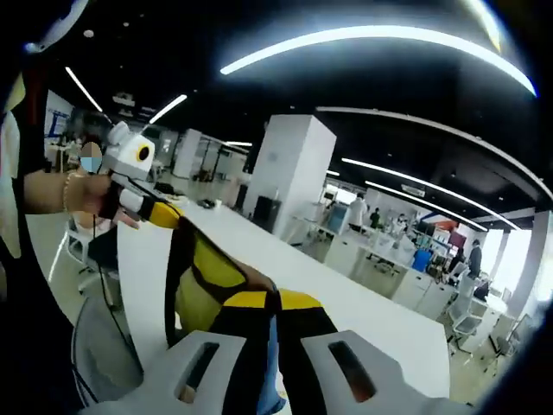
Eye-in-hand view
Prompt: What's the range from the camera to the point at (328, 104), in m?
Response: 2.642

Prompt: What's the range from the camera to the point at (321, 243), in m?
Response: 4.436

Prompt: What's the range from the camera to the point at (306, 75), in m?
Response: 2.064

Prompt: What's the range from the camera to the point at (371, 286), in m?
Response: 2.848

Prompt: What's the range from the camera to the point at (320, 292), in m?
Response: 0.837

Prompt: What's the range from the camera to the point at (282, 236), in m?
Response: 3.260

